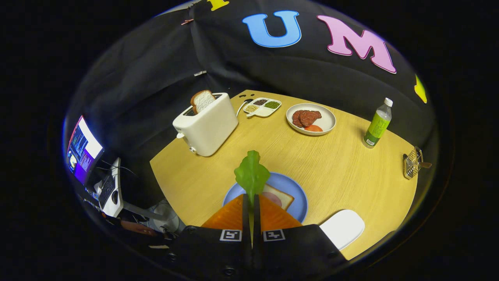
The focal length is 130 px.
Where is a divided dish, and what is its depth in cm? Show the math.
Position in the image: (262, 107)
Opposite edges: (243, 107), (279, 107)
Span in the image = 279 - 243 = 36 px
Real span ≈ 17.4 cm
Distance = focal length * real span / span in the image = 130 * 17.4 / 36 = 62.8 cm
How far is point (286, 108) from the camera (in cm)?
57.2
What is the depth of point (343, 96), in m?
0.473
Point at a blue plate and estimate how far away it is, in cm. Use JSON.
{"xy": [290, 187], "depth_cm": 29.1}
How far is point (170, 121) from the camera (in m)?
0.818
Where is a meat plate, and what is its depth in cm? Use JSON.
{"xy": [329, 119], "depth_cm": 45.1}
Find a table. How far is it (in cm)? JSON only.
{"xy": [343, 171], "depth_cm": 30.0}
